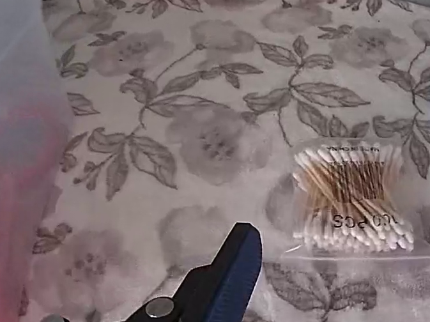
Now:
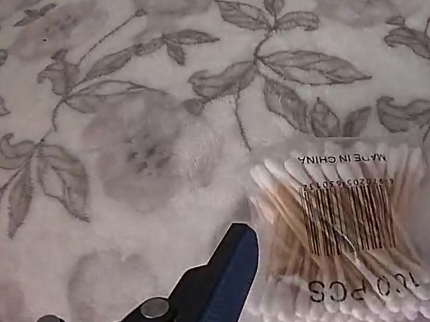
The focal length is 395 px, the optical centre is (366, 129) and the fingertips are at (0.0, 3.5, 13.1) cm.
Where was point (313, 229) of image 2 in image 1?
[335, 187]
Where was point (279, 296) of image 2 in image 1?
[315, 224]
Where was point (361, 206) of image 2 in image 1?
[363, 176]
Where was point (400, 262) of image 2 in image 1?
[386, 210]
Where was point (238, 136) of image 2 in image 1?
[281, 137]
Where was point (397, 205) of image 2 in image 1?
[385, 180]
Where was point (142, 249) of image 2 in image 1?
[218, 206]
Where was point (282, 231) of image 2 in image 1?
[316, 189]
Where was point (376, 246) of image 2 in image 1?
[372, 198]
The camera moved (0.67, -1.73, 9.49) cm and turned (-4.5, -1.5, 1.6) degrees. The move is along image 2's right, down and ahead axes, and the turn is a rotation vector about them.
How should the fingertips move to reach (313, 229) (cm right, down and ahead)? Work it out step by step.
In image 1: (335, 187)
Lens distortion: small
Corrected for the turn = (335, 187) rotated by (4.5, 1.5, -1.6) degrees = (347, 156)
Parallax in y = 156 - 229 = -73 px
Pixels from centre = 156 - 129 = 27 px
Depth = (focal length × move down - pixels from centre × move ahead) / parallax = (395 × (-1.73) - 27 × 9.49) / (-73) = (-683.35 - 256.23) / (-73) = -939.58 / (-73) = 12.9 cm
Right of the camera = (x - centre x) × depth / focal length = (313 - 366) × 12.9 / 395 = -1.7 cm
Down from the camera = (y - centre y) × depth / focal length = (229 - 129) × 12.9 / 395 = 3.3 cm
Offset = (right, down, depth) - fingertips = (-1.7, 3.3, 12.9) - (0.0, 3.5, 13.1) = (-1.7, -0.2, -0.2) cm
Between the fingers? yes
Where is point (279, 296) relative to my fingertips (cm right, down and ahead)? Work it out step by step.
In image 1: (315, 224)
Lens distortion: too large to triangulate
Depth ≈ 11.5 cm
Right of the camera ≈ -2.8 cm
Down from the camera ≈ 5.3 cm
Offset = (right, down, depth) - fingertips = (-2.8, 5.3, 11.5) - (0.0, 3.5, 13.1) = (-2.8, 1.8, -1.6) cm
Between the fingers? maybe
